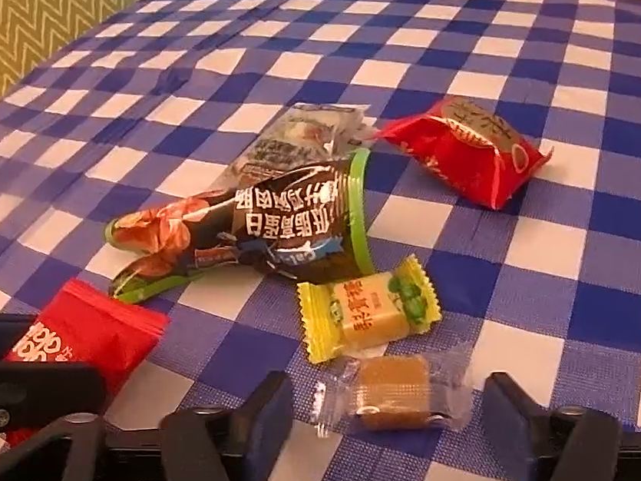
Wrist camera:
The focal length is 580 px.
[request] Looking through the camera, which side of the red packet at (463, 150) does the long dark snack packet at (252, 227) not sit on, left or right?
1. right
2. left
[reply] 1. right
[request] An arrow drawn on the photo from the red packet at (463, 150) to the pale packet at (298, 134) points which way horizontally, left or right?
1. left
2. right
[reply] 1. left
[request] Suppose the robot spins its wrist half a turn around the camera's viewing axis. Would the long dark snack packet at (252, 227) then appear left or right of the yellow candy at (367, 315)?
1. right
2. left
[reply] 1. right
